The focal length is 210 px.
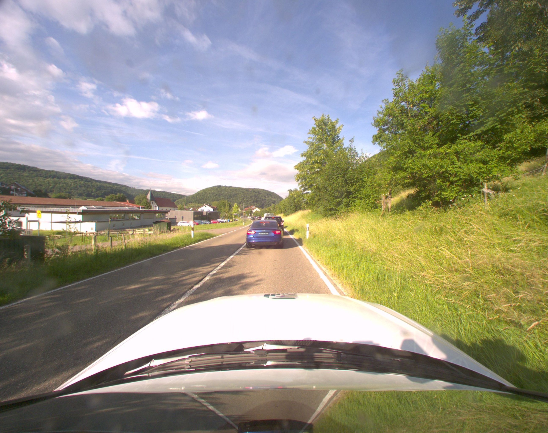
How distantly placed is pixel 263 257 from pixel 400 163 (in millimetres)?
6974

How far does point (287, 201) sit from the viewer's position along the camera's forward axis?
201 feet

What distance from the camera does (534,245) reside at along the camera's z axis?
359 centimetres

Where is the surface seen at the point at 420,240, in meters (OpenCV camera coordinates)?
(4.30, 0.77, 6.19)

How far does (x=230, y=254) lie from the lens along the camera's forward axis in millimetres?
8434

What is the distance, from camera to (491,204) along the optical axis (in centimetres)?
637

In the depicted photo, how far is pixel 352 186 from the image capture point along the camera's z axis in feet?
64.0

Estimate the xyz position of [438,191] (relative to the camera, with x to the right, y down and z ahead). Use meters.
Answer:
(6.30, -0.91, 8.02)

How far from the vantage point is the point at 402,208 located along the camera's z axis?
39.9 feet

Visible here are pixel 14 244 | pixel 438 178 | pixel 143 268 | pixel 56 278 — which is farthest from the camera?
pixel 438 178

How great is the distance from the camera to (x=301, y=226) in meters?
23.0

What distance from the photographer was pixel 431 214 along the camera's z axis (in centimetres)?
805

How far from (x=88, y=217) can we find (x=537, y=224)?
6396 centimetres

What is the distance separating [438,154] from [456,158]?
0.65 metres

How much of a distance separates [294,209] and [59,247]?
5364 cm

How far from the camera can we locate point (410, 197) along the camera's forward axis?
1057 cm

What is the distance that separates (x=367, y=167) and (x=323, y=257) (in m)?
14.6

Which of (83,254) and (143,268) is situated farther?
(83,254)

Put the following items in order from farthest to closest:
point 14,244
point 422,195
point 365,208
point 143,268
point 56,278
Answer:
point 365,208, point 422,195, point 14,244, point 143,268, point 56,278

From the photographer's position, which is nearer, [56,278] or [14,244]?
[56,278]

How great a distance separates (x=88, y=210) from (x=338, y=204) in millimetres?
53723

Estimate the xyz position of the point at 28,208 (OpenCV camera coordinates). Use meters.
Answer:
(-6.27, -0.17, 5.17)
